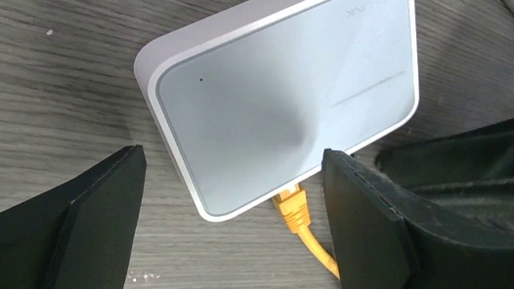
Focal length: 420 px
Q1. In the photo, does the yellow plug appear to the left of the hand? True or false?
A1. False.

